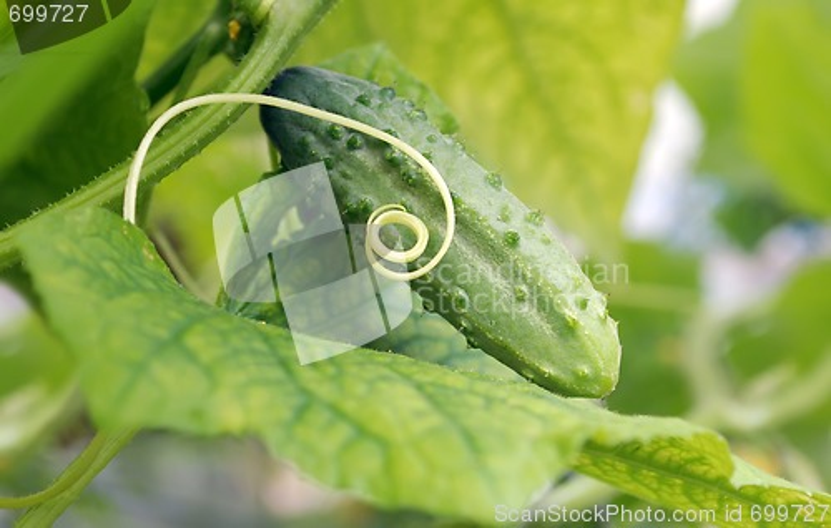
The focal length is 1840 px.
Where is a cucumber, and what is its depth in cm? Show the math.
Location: (484, 248)
Endpoints: (285, 72), (614, 381)
Span in the image = √((614 − 285)² + (381 − 72)²) = 451 px
Physical span ≈ 10.3 cm
Distance = focal length × physical span / span in the image = 1840 × 10.3 / 451 = 42.0 cm
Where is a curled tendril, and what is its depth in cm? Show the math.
Location: (376, 216)
Endpoints: (157, 120), (452, 229)
Span in the image = √((452 − 157)² + (229 − 120)²) = 314 px
Physical span ≈ 7.2 cm
Distance = focal length × physical span / span in the image = 1840 × 7.2 / 314 = 42.2 cm
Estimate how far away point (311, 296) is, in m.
0.453
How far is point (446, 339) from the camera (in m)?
0.464
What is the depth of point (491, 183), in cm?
43.0
